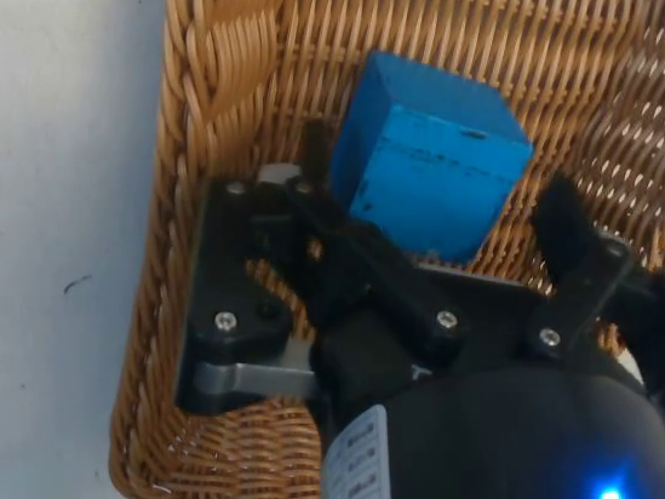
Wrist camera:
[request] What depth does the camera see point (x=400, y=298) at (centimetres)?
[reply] Around 14.6 cm.
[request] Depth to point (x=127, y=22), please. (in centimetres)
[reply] Around 27.0 cm.
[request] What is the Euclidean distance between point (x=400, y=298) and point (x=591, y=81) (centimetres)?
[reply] Around 17.5 cm.
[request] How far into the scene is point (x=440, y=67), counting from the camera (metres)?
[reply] Around 0.270 m.
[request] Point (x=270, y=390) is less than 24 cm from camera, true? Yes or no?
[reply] Yes.
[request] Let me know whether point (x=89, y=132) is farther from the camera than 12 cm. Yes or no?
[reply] Yes.
